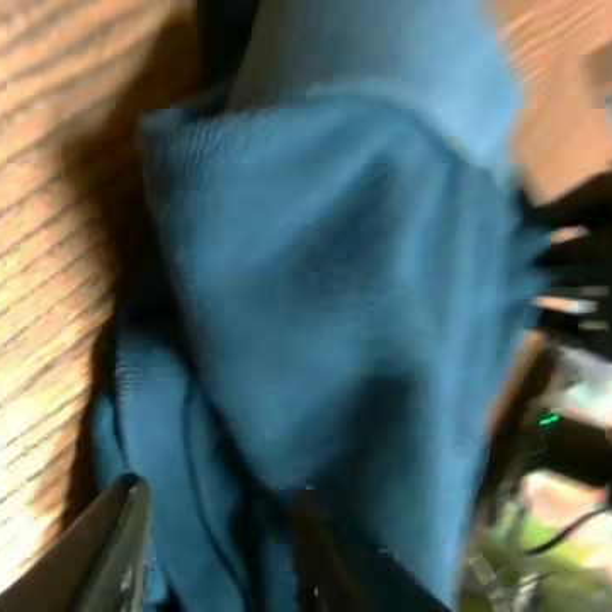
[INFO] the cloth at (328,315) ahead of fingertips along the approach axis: 2.1 in
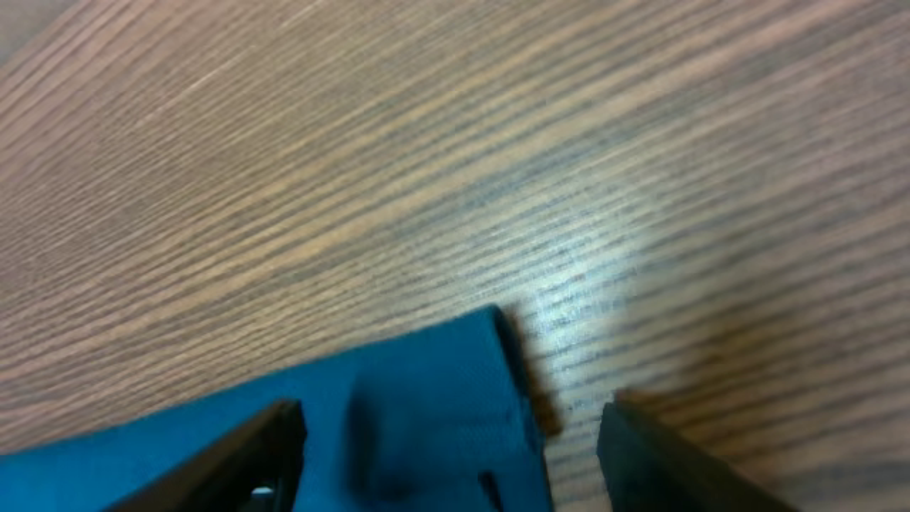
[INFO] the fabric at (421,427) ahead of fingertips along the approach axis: 0.6 in
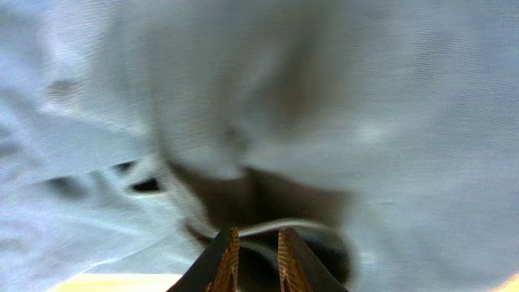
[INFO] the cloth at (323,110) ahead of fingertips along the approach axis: 2.2 in
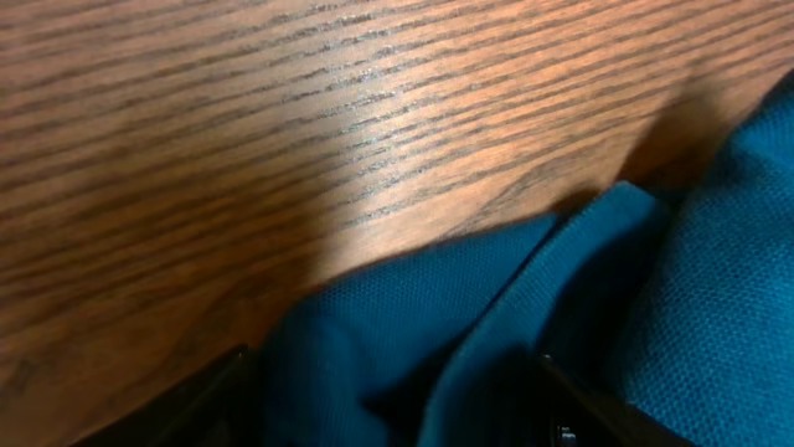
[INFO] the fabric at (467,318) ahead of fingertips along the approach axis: 0.5 in
